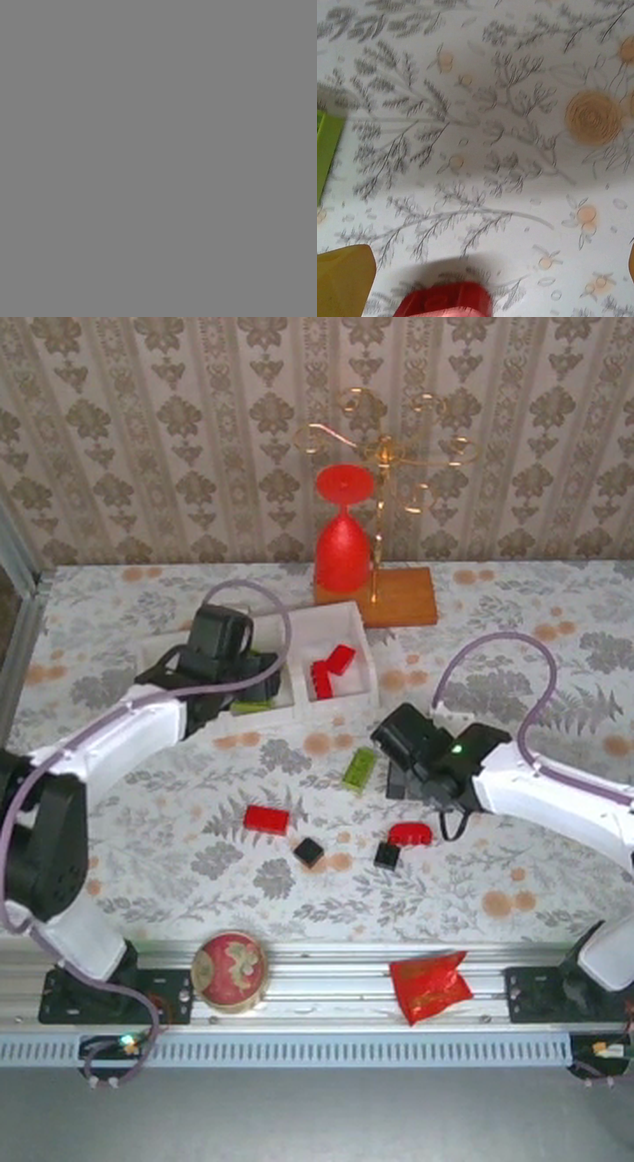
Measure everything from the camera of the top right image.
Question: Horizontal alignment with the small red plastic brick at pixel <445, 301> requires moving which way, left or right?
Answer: left

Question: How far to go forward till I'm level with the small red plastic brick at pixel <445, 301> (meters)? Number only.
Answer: 0.032

